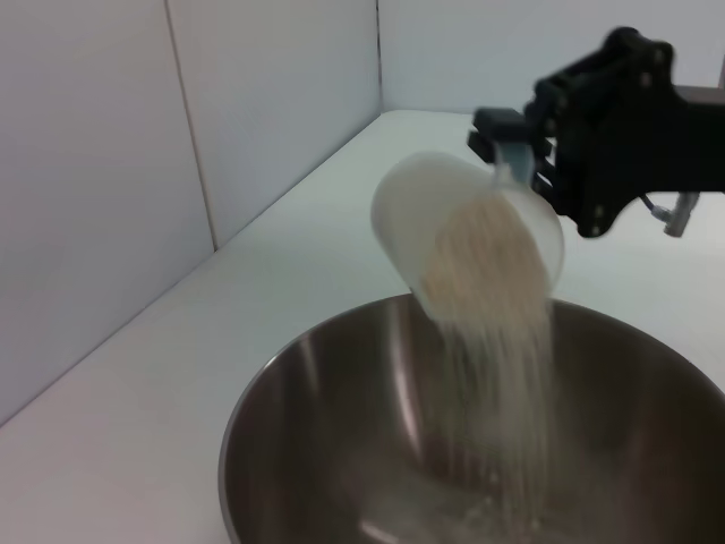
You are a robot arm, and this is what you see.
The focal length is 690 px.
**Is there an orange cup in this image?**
no

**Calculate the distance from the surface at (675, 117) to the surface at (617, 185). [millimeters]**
37 millimetres

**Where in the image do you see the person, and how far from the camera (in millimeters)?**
I can't find the person in this picture.

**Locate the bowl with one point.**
(318, 455)

